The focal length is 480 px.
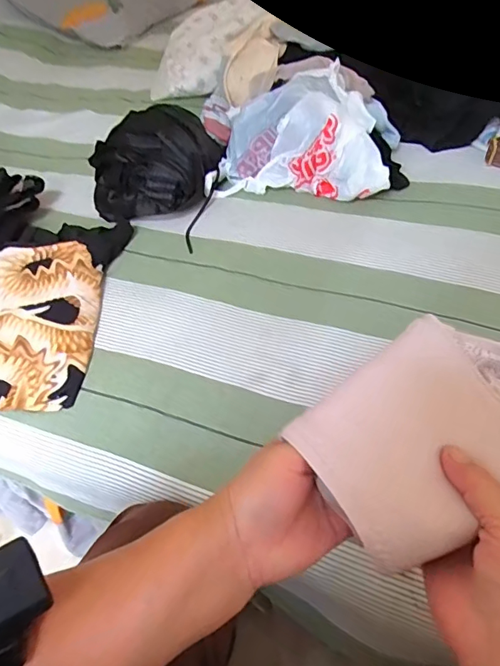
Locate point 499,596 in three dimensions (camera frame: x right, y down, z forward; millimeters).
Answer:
(127, 135, 247)

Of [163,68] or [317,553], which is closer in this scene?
[317,553]

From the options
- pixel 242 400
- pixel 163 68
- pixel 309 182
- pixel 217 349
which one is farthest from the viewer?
pixel 163 68

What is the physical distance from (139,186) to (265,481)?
1.795ft

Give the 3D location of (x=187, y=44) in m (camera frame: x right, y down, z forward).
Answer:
(-0.136, -0.631, 1.058)

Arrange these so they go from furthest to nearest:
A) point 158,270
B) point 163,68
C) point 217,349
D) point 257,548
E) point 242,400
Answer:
point 163,68 > point 158,270 > point 217,349 > point 242,400 > point 257,548

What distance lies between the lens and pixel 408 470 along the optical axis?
28.5 cm

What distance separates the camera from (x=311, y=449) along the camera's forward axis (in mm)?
285

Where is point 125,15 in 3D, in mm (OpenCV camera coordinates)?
(-320, -816, 1245)

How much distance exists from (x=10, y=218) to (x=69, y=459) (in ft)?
1.199

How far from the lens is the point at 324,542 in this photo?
30.1cm

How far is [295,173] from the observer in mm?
739

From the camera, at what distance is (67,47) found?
1.255 meters

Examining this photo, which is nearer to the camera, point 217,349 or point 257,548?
point 257,548

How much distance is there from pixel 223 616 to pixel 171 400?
27.3 centimetres

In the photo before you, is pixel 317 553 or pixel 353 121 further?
pixel 353 121

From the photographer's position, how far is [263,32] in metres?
0.847

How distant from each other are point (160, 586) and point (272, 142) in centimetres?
65.8

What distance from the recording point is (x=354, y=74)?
0.783 meters

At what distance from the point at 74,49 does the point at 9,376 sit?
1077mm

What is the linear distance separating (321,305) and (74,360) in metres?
0.304

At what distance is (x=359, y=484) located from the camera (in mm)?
277

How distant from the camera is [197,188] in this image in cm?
71.7
